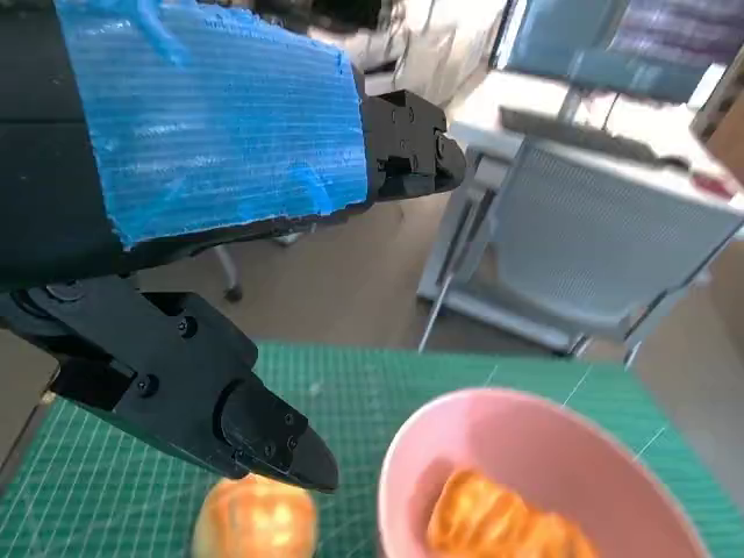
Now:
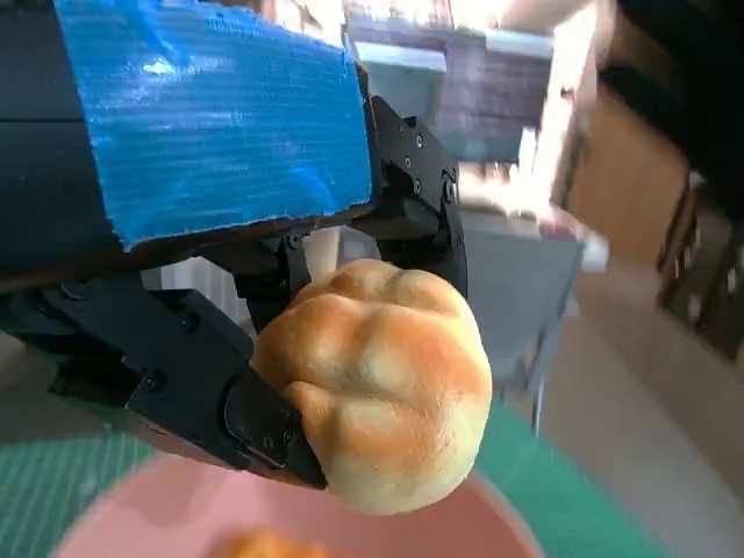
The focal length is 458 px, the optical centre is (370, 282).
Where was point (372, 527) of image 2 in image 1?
[545, 482]
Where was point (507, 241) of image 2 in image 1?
[660, 205]
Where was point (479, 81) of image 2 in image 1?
[674, 3]
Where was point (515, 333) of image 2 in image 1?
[634, 293]
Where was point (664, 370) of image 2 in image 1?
out of view
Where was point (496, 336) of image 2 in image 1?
[614, 292]
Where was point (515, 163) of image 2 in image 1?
[685, 101]
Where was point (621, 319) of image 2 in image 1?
[732, 278]
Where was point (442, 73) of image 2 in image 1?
out of view
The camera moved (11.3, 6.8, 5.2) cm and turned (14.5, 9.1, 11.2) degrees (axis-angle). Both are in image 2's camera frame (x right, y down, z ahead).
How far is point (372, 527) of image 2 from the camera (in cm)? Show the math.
In image 1: (545, 482)
Lens distortion: small
Corrected for the turn = (545, 482) rotated by (-14.5, -9.1, -11.2) degrees = (534, 586)
Shift in x = 534 - 372 = 162 px
Pixels from centre = 534 - 370 = 164 px
Depth = (focal length * move right - pixels from centre * move ahead) / shift = (458 * 11.3 - 164 * 5.2) / 162 = (5175.4 - 852.8) / 162 = 4322.6 / 162 = 26.7 cm
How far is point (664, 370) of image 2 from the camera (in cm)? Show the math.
In image 1: out of view, so can't triangulate
Estimated depth ≈ 203.5 cm
